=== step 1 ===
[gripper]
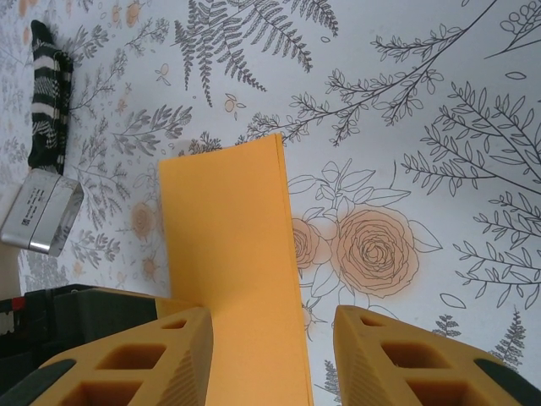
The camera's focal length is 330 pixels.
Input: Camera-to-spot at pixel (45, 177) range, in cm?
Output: 17.9 centimeters
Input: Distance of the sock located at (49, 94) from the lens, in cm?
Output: 33.6 centimeters
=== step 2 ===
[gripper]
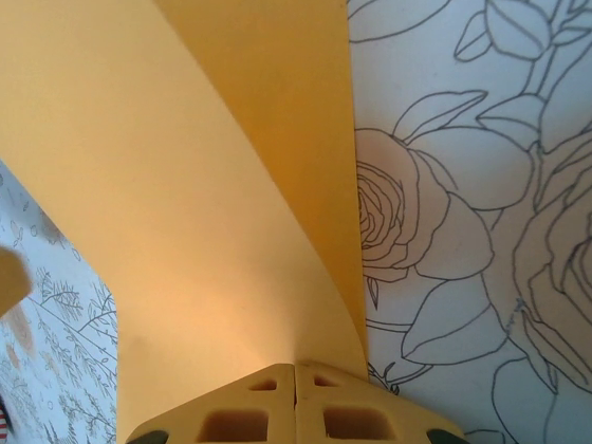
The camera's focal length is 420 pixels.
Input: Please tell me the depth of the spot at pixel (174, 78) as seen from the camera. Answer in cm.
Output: 9.1 centimeters
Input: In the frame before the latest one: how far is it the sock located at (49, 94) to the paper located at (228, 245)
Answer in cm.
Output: 27.6 centimeters
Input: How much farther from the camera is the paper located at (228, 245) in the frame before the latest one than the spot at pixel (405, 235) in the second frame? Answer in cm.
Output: 13.7 centimeters
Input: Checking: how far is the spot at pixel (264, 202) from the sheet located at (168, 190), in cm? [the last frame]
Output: 3.2 centimeters
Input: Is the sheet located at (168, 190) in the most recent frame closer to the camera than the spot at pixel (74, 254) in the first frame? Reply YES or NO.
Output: YES
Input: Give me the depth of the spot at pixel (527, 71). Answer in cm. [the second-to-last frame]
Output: 11.1 centimeters
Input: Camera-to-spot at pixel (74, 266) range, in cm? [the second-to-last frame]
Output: 35.3 centimeters
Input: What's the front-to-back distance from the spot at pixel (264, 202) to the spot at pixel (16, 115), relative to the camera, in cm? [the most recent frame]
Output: 7.1 centimeters
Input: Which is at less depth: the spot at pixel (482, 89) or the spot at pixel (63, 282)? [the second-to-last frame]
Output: the spot at pixel (482, 89)
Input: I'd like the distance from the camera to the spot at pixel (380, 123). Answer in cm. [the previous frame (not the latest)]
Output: 14.2 centimeters
